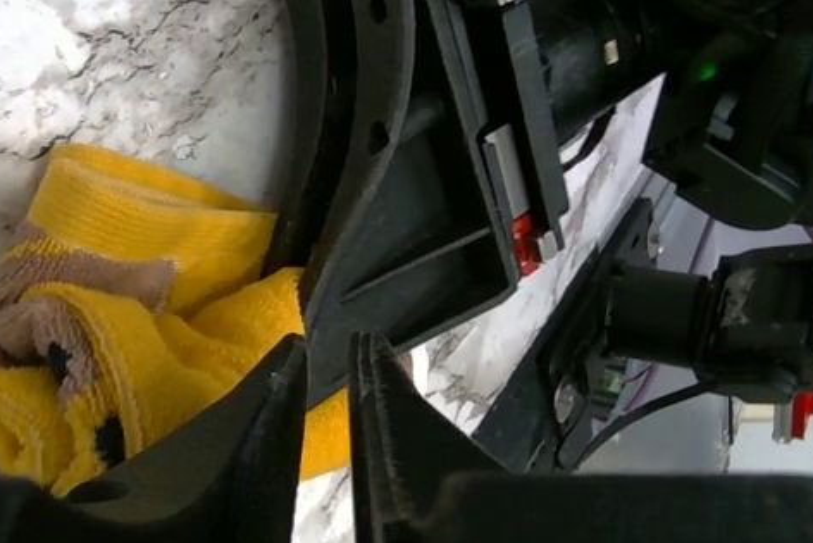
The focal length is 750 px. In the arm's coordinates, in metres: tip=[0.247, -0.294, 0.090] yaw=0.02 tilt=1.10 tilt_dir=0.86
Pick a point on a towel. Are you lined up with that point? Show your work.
Towel: pixel (126, 319)
Going straight down, the gripper lands at: (157, 313)
Error right in the picture ≈ -0.018 m
Error up in the picture ≈ 0.003 m
Picture right, in the arm's axes = (cos(yaw), sin(yaw)) = (cos(0.02), sin(0.02)) = (1.000, 0.020)
Picture up, in the arm's axes = (-sin(yaw), cos(yaw)) = (-0.020, 1.000)
Move = error right × picture right + error up × picture up = -0.018 × (1.000, 0.020) + 0.003 × (-0.020, 1.000) = (-0.018, 0.003) m
New position = tip + move = (0.247, -0.294) + (-0.018, 0.003) = (0.229, -0.291) m
Length of the move = √((-0.018)² + 0.003²) = 0.018 m
Lined up (within 0.02 m)? 0.018 < 0.02, so yes
